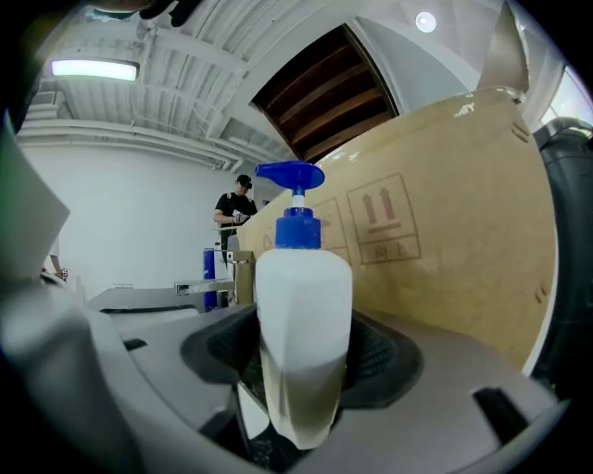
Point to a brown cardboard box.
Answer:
(435, 231)

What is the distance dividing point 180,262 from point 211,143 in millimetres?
1907

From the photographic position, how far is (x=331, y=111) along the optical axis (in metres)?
1.22

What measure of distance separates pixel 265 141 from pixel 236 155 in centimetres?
54.9

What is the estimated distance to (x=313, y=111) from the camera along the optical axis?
1271mm

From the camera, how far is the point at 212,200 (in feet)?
6.92

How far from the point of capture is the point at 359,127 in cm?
122.9

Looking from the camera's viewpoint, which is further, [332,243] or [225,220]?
[225,220]

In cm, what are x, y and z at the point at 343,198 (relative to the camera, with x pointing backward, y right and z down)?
(-12.7, 4.3, -3.6)

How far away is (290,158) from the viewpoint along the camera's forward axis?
8.559 feet

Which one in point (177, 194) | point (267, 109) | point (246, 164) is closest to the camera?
point (267, 109)

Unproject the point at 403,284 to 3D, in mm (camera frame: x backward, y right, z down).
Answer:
(-96, 86, 40)

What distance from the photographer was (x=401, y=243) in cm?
9.6

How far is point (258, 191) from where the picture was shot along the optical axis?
277.6 centimetres

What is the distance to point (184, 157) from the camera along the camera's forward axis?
5.800ft

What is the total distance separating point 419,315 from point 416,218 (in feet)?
0.26

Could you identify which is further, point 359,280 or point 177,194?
point 177,194

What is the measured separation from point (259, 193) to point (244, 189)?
3.914 ft
